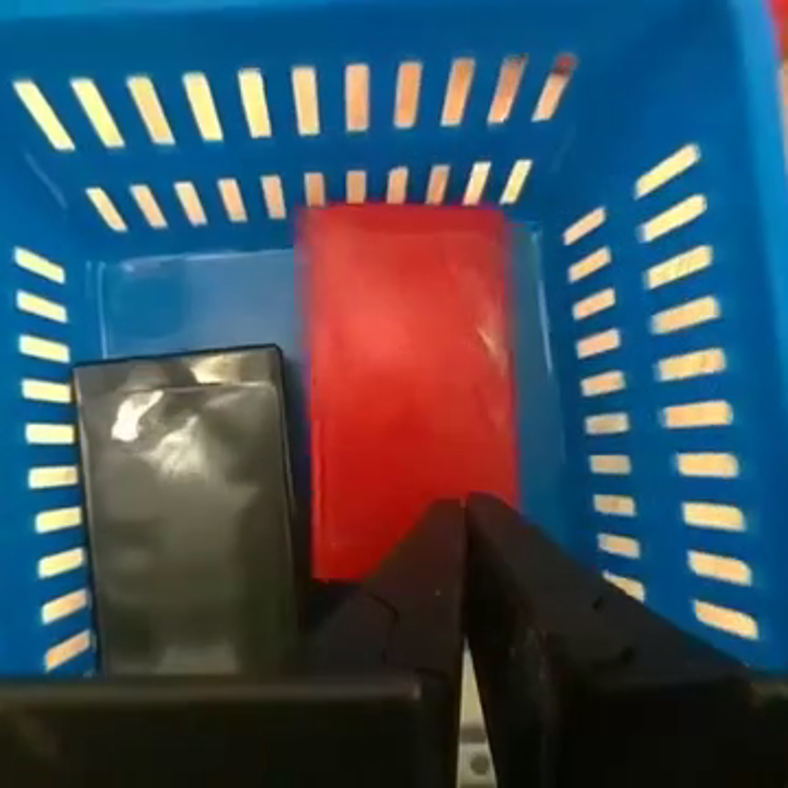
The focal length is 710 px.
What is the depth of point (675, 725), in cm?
4.2
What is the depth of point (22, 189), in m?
0.106
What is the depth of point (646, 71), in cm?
9.7
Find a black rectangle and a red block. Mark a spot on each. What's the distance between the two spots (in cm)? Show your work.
Black rectangle: pixel (184, 515), depth ≈ 11.2 cm
Red block: pixel (403, 473), depth ≈ 11.1 cm
Difference in the image plane ≈ 3.5 cm
Depth difference = 11.2 - 11.1 = 0.1 cm
Total distance = sqrt(difference in the image plane^2 + depth difference^2) = sqrt(3.5^2 + 0.1^2) = 3.5 cm
